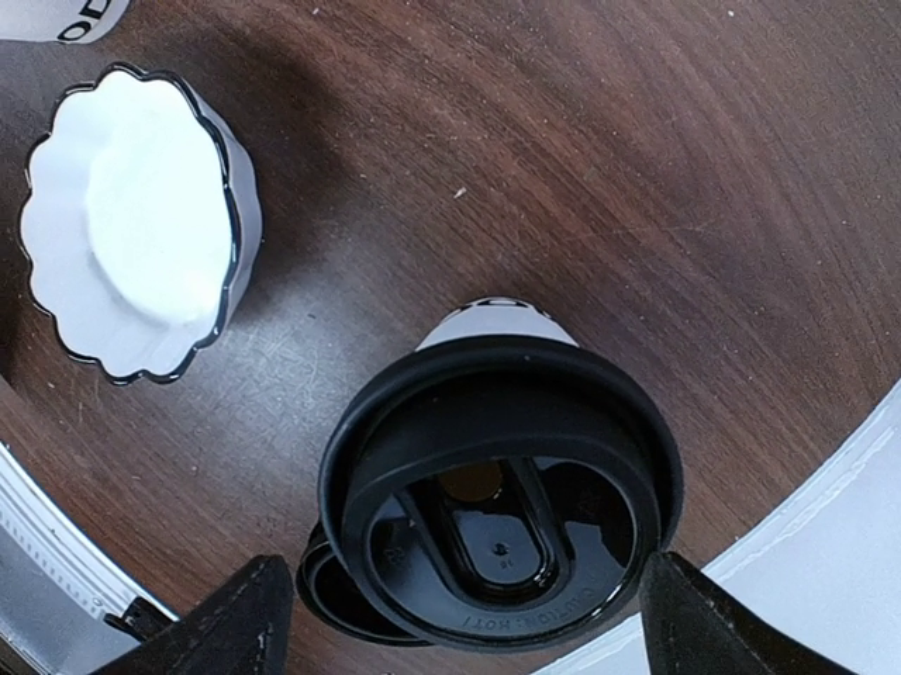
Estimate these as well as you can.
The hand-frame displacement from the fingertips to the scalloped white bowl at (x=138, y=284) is 16 centimetres to the left, 3 centimetres up and 13 centimetres forward.
